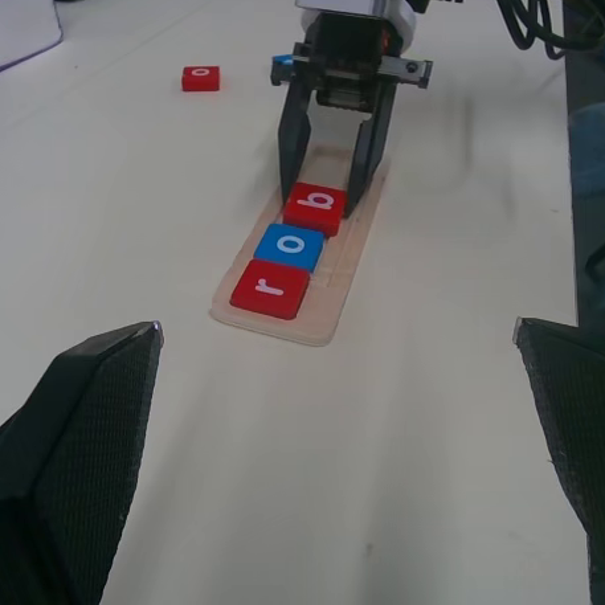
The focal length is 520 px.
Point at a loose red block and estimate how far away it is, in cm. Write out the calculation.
Position in the image: (200, 80)
Opposite edges: (182, 78), (220, 78)
Span in the image = 220 − 182 = 38 px
Actual span ≈ 2.7 cm
Depth = focal length × actual span / span in the image = 520 × 2.7 / 38 = 36.9 cm
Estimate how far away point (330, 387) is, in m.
0.196
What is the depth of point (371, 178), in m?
0.280
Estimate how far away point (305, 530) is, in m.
0.158
